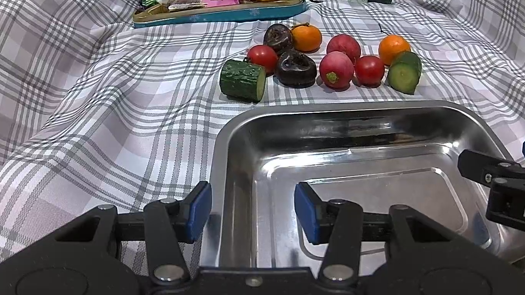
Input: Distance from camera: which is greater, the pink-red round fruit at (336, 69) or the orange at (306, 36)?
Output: The orange.
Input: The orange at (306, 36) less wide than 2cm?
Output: Nope.
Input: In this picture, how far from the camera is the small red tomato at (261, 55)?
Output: Approx. 30.2cm.
